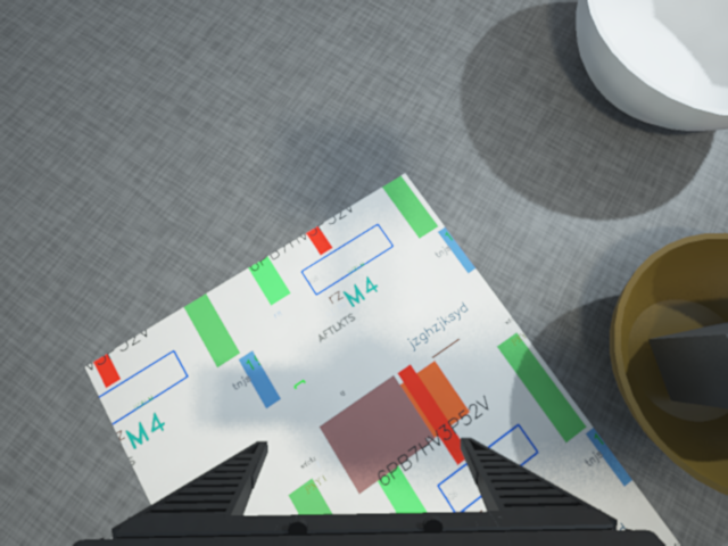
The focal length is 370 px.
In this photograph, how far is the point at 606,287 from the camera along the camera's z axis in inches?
8.41

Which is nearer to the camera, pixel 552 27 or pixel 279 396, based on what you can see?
pixel 279 396

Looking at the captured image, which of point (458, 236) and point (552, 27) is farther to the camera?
point (552, 27)

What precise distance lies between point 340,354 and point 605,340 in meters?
0.148

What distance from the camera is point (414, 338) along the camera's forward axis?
0.205 metres

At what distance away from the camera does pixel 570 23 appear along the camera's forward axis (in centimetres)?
25.5

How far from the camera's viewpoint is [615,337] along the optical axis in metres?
0.172

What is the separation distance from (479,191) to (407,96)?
7.9 centimetres

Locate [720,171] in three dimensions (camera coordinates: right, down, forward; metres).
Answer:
(0.223, -0.064, 0.231)

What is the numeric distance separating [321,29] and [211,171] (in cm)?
12.4

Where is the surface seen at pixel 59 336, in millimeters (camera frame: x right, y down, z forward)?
(-167, 35, 202)

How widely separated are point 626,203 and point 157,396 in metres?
0.292

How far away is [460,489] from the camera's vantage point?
0.618 ft

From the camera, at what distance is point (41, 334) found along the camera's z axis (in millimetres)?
202

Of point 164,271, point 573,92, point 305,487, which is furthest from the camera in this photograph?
point 573,92

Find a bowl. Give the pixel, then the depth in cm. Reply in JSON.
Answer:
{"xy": [666, 309], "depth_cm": 20.7}

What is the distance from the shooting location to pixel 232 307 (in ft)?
0.680

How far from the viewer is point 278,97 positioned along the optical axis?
238 millimetres
